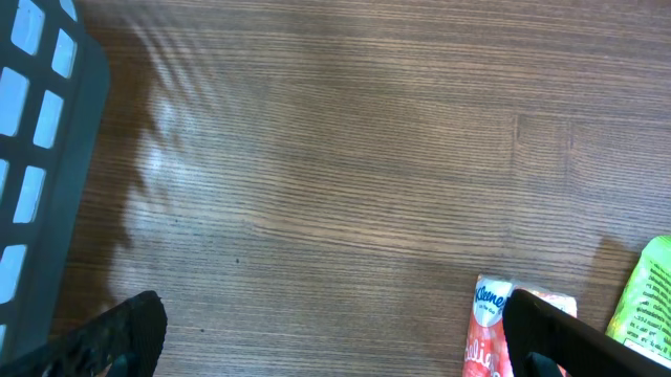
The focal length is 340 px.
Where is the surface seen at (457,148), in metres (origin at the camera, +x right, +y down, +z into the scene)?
(0.077, -0.027, 0.219)

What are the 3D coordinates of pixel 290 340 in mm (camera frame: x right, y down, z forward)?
(-28, 90, 201)

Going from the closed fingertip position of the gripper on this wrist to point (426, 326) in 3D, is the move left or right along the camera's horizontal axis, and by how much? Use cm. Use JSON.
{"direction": "right", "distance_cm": 5.4}

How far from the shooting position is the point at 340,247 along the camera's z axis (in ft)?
0.686

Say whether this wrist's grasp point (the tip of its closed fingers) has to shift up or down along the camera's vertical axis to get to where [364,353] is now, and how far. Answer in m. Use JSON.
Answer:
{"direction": "down", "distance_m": 0.063}

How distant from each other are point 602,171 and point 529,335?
19.1 cm

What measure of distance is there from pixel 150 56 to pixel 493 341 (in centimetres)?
26.9

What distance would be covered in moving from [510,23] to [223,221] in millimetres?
233

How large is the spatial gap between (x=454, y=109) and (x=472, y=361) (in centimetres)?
15.2

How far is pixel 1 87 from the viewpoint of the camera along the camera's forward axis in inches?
5.57

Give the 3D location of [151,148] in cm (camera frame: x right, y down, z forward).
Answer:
(-11.9, -2.6, 21.6)

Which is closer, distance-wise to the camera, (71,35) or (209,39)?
(71,35)

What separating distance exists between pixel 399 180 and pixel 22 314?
0.215 meters

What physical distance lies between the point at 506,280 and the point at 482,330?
4.4 cm

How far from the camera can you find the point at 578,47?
0.231 m

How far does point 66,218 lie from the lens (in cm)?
19.9

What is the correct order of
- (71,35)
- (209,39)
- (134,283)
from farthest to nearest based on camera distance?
(209,39) → (134,283) → (71,35)

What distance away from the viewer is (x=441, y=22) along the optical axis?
23.2cm

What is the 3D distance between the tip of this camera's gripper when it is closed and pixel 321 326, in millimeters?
117

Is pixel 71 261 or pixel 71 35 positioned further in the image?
pixel 71 261

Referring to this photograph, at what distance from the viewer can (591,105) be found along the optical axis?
22.6cm

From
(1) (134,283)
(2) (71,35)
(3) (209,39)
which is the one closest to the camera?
(2) (71,35)

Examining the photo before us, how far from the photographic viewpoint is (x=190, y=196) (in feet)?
0.695

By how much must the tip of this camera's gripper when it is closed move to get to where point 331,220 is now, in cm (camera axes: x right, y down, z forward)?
(-0.3, -1.4, 11.6)

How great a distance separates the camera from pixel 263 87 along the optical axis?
0.223m

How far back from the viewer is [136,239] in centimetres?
20.7

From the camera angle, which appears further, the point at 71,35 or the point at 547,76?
the point at 547,76
